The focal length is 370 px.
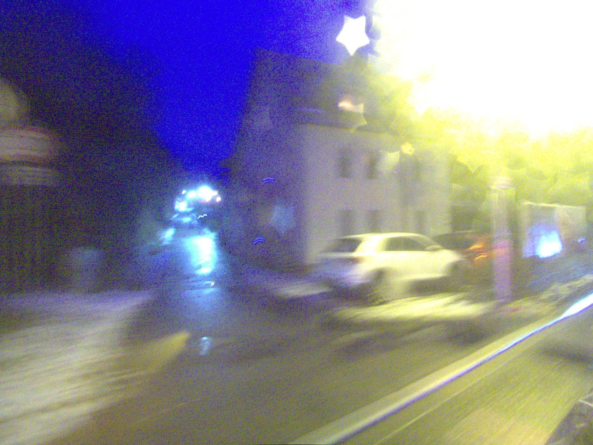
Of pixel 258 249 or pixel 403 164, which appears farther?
pixel 258 249

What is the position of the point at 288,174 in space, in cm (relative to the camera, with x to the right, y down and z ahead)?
(-41, -237, 1885)

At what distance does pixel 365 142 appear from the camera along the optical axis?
1817 cm

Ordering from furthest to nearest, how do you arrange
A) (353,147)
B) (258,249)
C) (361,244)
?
(258,249)
(353,147)
(361,244)

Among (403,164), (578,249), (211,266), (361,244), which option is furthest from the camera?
(211,266)

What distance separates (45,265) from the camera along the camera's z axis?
12.0m

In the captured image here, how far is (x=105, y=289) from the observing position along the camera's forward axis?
1425cm

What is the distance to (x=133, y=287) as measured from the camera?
15.5 meters

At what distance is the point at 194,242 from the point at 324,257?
91.9 feet

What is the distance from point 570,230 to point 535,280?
15.3 ft

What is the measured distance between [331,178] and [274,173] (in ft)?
13.4

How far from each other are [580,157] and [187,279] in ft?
54.6

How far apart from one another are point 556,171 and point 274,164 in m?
12.8

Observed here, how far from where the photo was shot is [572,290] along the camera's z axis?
753 centimetres

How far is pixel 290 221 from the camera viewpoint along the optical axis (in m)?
18.7

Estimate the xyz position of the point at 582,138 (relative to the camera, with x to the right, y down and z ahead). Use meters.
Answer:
(10.75, -3.04, 13.81)

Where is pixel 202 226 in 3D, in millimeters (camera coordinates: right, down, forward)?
(-13776, 543, 53797)

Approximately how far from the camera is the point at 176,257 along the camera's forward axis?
25.4 m

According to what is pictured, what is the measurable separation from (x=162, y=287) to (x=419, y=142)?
14680mm

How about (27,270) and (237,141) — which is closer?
(27,270)

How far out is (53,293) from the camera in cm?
968

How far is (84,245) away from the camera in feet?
43.9

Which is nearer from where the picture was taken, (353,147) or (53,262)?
(53,262)
